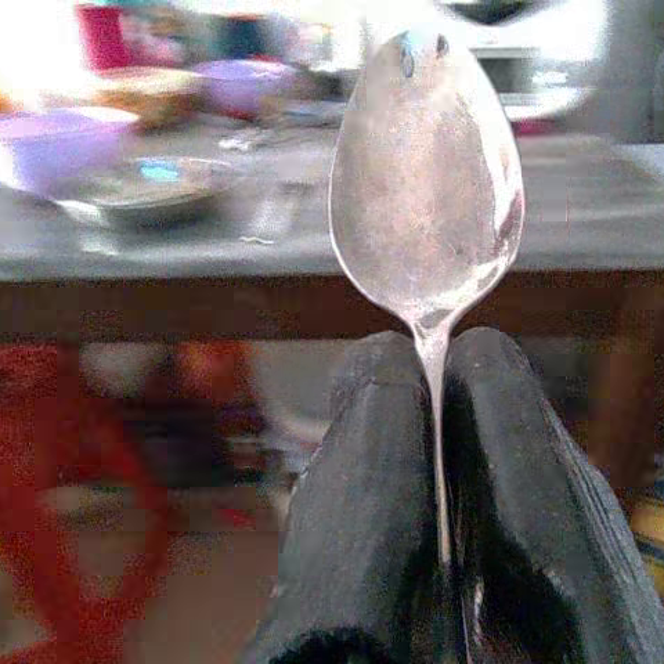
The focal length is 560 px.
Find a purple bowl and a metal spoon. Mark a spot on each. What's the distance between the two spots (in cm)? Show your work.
Purple bowl: at (240, 83), depth ≈ 79.5 cm
Metal spoon: at (426, 187), depth ≈ 11.3 cm
Difference in the image plane ≈ 38.0 cm
Depth difference = 79.5 − 11.3 = 68.2 cm
Distance = √(difference in the image plane² + depth difference²) = √(38.0² + 68.2²) = 78.1 cm
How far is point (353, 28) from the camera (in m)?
0.881
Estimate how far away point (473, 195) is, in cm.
11.2
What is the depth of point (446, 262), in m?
0.111
